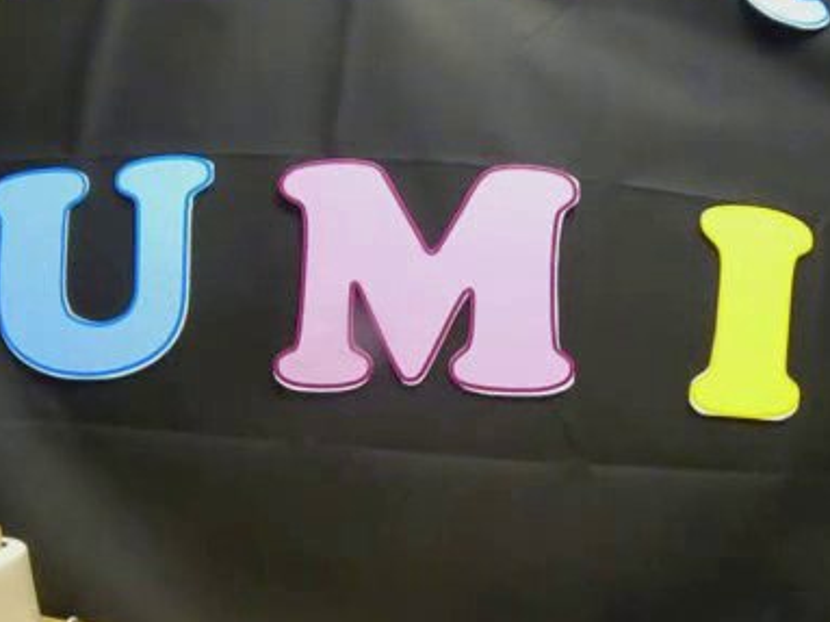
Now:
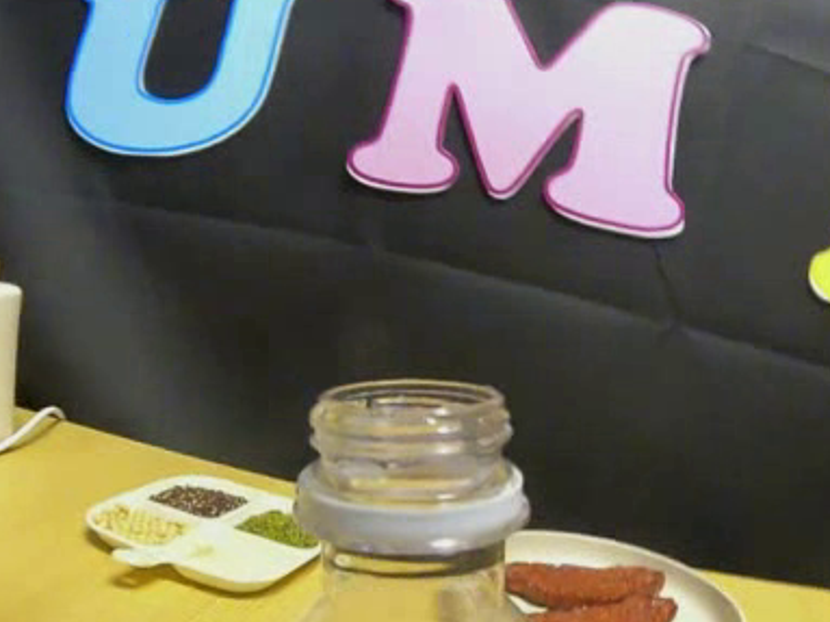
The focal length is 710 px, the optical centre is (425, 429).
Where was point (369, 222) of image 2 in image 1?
[301, 420]
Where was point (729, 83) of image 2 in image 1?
[600, 225]
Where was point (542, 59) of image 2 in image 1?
[430, 242]
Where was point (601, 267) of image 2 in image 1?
[508, 428]
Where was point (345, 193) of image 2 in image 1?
[276, 398]
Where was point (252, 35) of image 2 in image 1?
[161, 249]
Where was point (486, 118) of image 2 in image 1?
[389, 310]
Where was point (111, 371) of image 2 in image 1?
[106, 575]
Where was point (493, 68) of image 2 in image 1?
[387, 259]
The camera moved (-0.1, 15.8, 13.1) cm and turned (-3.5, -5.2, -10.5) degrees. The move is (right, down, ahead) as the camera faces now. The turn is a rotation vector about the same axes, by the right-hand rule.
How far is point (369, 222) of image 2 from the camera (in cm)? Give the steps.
Same point in image 1: (301, 420)
Lens distortion: too large to triangulate
Depth ~ 69.1 cm
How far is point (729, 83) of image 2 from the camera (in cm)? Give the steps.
Same point in image 1: (600, 225)
Lens distortion: too large to triangulate
Depth ~ 62.6 cm
